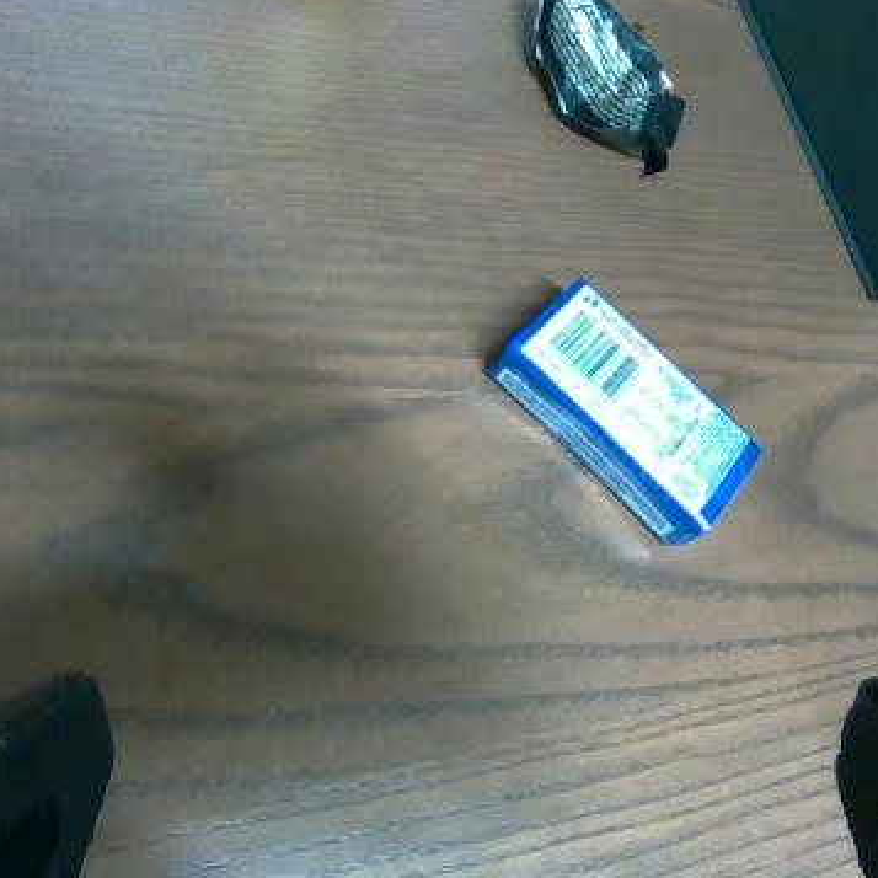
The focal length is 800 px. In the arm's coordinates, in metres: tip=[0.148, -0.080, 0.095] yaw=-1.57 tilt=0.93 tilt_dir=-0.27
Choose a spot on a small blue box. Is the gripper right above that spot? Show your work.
Small blue box: pixel (586, 372)
Where the gripper would land: (310, 755)
Gap right in the image: about 0.064 m
Gap up in the image: about 0.102 m
Image right, in the arm's axes = (cos(yaw), sin(yaw)) = (cos(-1.57), sin(-1.57)) = (0.001, -1.000)
Image up, in the arm's axes = (-sin(yaw), cos(yaw)) = (1.000, 0.001)
Move = gap right * image right + gap up * image up = 0.064 * (0.001, -1.000) + 0.102 * (1.000, 0.001) = (0.102, -0.064) m
Target = tip + move = (0.148, -0.080) + (0.102, -0.064) = (0.250, -0.144) m
Distance to move = sqrt(0.102^2 + (-0.064)^2) = 0.120 m
Lined up (within 0.02 m)? 0.120 >= 0.02, so no
